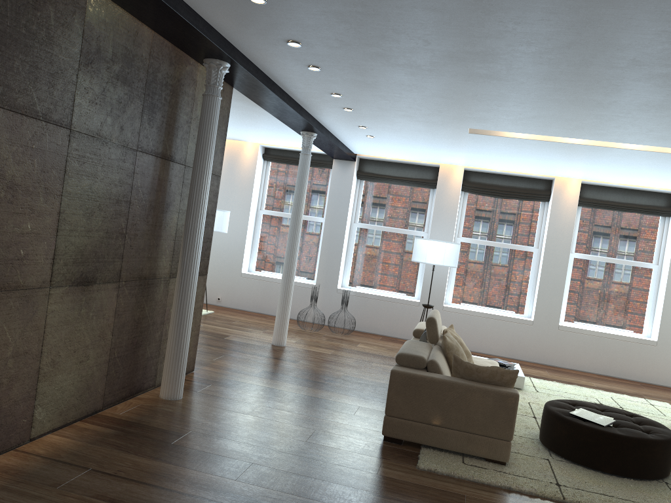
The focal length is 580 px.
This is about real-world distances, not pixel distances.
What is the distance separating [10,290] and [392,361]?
5.41 m

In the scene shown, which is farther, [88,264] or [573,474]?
[573,474]

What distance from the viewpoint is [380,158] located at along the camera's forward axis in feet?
32.8

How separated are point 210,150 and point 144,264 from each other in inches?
43.1

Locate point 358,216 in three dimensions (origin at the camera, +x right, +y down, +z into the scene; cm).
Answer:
(42, -63, 1039)

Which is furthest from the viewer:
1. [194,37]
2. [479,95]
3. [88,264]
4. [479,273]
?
[479,273]

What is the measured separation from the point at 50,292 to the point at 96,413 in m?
1.19

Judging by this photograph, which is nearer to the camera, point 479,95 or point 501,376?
point 501,376

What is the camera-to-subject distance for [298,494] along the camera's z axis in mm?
3514

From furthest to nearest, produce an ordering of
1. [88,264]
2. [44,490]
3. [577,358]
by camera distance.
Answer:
[577,358] → [88,264] → [44,490]

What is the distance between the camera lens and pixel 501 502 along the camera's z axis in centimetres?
383

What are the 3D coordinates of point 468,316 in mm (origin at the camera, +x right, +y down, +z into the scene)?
(2204, 1078, 9606)

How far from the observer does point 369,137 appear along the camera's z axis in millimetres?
8005

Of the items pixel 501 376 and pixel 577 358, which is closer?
pixel 501 376

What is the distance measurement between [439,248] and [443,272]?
1300 millimetres

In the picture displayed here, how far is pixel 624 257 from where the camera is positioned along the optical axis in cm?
943

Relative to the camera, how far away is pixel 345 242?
399 inches

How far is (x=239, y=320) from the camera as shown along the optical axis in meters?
9.37

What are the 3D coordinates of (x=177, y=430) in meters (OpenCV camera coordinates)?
(-1.16, 1.32, 4.27)

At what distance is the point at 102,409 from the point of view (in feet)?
14.6

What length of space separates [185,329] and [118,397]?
0.74 meters

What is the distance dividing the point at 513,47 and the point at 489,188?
604 cm

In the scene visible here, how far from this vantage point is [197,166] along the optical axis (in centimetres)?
490
